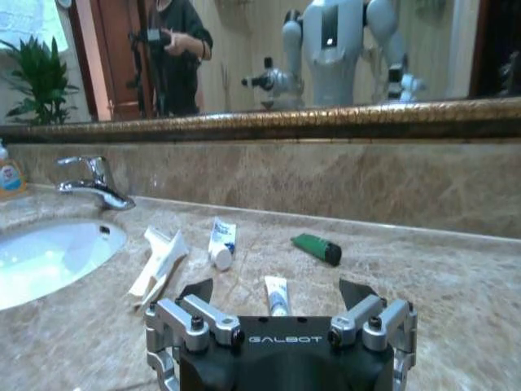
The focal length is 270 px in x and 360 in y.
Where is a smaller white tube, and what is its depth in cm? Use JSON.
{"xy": [277, 292], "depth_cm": 37.7}
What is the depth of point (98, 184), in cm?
72.3
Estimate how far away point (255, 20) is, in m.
2.731
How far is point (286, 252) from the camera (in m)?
0.487
